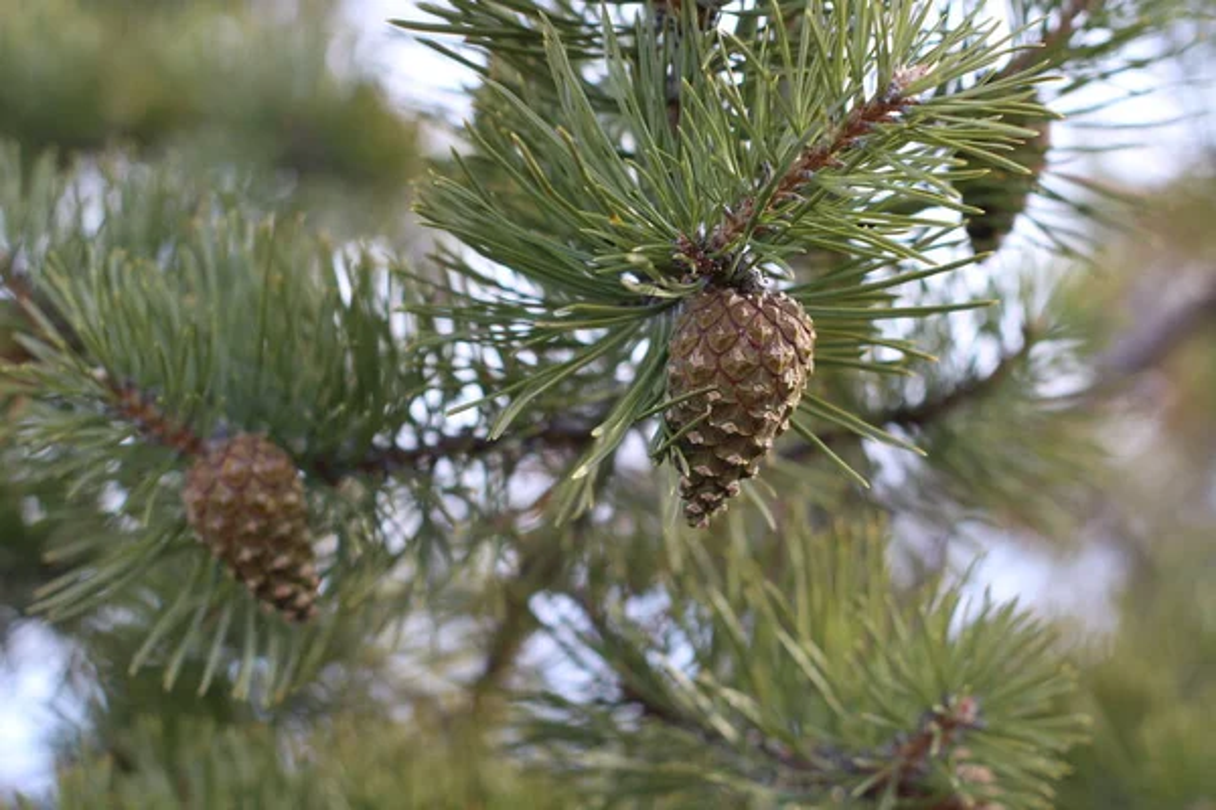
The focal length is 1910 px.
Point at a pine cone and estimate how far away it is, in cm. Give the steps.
Location: (736, 387)
Edge pixels: (698, 525), (758, 292)
Size in the image = sqrt((758 - 698)^2 + (525 - 292)^2) = 241 px
True size ≈ 4.8 cm
Distance = focal length * true size / size in the image = 1910 * 4.8 / 241 = 38.0 cm
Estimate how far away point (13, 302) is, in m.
0.517
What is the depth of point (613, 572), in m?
0.564
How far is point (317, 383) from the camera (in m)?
0.472
